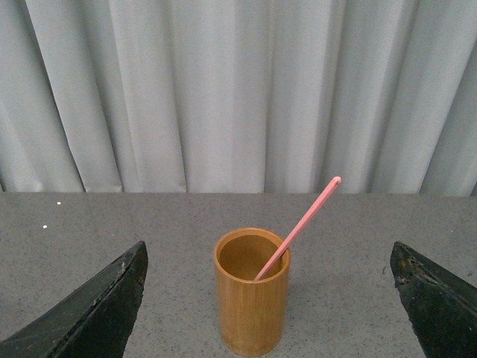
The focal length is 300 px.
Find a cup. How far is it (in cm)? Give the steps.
Position in the image: (250, 305)
Opposite edges: (217, 291), (286, 291)
Size in pixels = 286 - 217 = 69 px
Real size ≈ 7.1 cm
Depth = focal length * real size / size in pixels = 300 * 7.1 / 69 = 30.9 cm
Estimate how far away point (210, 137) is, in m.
0.596
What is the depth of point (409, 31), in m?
0.528
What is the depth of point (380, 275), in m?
0.449
